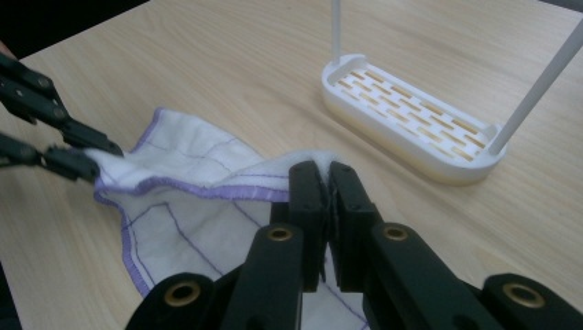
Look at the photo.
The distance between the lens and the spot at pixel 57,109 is 0.198 meters.
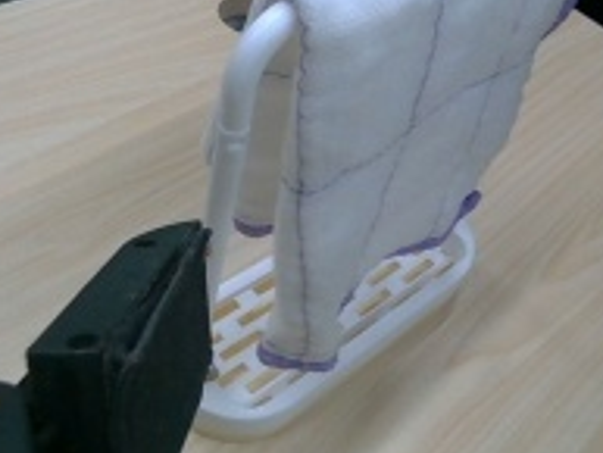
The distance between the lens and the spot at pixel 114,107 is 0.384 meters.
